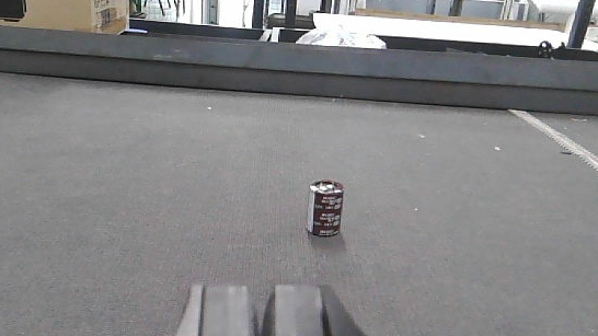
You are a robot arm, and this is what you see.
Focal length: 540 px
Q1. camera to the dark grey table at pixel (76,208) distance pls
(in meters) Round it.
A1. The dark grey table at pixel (76,208) appears at a camera distance of 0.49 m.

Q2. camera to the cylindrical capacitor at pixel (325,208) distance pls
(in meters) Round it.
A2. The cylindrical capacitor at pixel (325,208) appears at a camera distance of 0.46 m.

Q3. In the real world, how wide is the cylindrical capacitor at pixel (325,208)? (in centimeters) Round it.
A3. The cylindrical capacitor at pixel (325,208) is approximately 3 cm in width.

